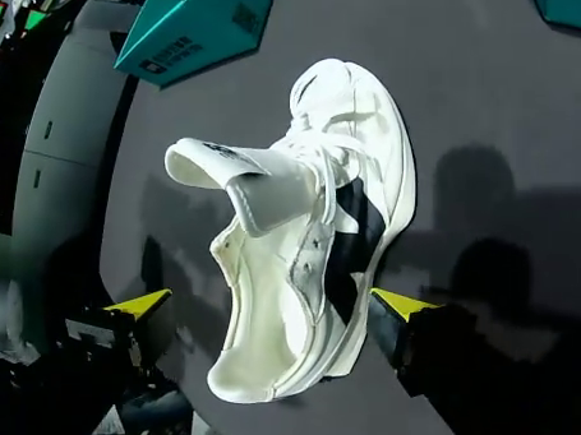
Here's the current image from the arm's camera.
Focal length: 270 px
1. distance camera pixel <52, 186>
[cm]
Depth: 162.3 cm.
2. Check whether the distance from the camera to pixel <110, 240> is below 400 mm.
no
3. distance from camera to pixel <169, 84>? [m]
About 0.551 m from the camera.
